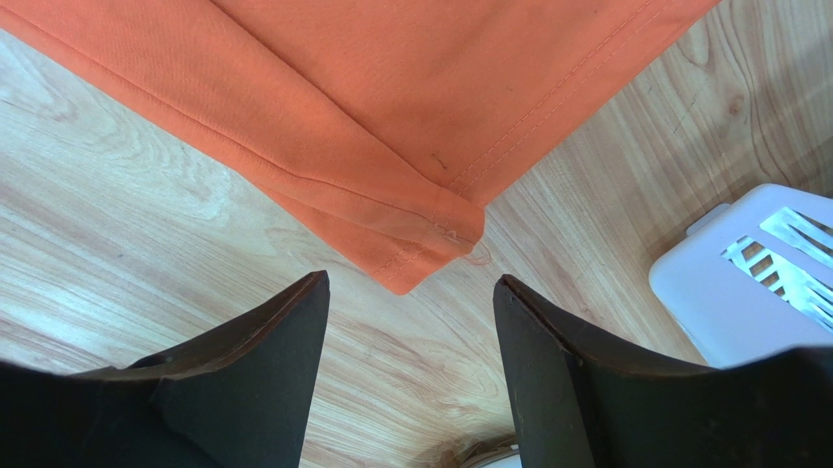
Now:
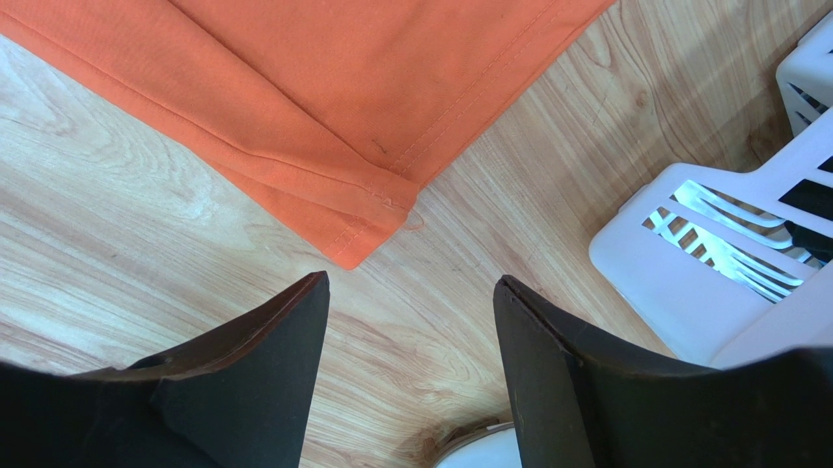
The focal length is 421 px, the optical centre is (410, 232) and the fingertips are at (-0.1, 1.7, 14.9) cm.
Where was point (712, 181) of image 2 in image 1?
[802, 204]
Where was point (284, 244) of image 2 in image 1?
[309, 251]
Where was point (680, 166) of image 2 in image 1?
[770, 188]
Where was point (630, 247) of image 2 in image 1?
[694, 272]
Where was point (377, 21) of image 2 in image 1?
[448, 19]
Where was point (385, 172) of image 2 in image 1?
[446, 193]
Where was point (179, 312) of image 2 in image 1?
[191, 317]
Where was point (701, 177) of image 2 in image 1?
[791, 200]
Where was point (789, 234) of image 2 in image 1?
out of view
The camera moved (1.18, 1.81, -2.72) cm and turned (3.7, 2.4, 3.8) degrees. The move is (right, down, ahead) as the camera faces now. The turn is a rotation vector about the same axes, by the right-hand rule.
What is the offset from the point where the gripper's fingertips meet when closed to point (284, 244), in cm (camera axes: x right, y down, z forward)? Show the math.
In image 1: (309, 251)
Lens distortion: small
Corrected for the turn = (309, 251) rotated by (-3.7, -2.4, -3.8) degrees = (292, 286)
Shift in y = 286 - 244 = 42 px
Pixels from centre = 286 - 232 = 54 px
Depth = (focal length * move down - pixels from centre * move ahead) / shift = (421 * 1.81 - 54 * (-2.72)) / 42 = (762.01 - (-146.88)) / 42 = 908.89 / 42 = 21.6 cm
Right of the camera = (x - centre x) * depth / focal length = (284 - 410) * 21.6 / 421 = -6.5 cm
Down from the camera = (y - centre y) * depth / focal length = (244 - 232) * 21.6 / 421 = 0.6 cm
From the fingertips = (right, down, depth) - fingertips = (-6.5, 0.6, 21.6) - (-0.1, 1.7, 14.9) = (-6.4, -1.1, 6.7) cm
Would the fingertips close on that exact spot? no
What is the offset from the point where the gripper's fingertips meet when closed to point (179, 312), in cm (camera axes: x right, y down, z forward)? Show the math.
In image 1: (191, 317)
Lens distortion: small
Corrected for the turn = (191, 317) rotated by (-3.7, -2.4, -3.8) degrees = (172, 364)
Shift in y = 364 - 312 = 52 px
Pixels from centre = 364 - 232 = 132 px
Depth = (focal length * move down - pixels from centre * move ahead) / shift = (421 * 1.81 - 132 * (-2.72)) / 52 = (762.01 - (-359.04)) / 52 = 1121.05 / 52 = 21.6 cm
Right of the camera = (x - centre x) * depth / focal length = (179 - 410) * 21.6 / 421 = -11.9 cm
Down from the camera = (y - centre y) * depth / focal length = (312 - 232) * 21.6 / 421 = 4.1 cm
From the fingertips = (right, down, depth) - fingertips = (-11.9, 4.1, 21.6) - (-0.1, 1.7, 14.9) = (-11.8, 2.4, 6.7) cm
Would the fingertips close on that exact spot? no
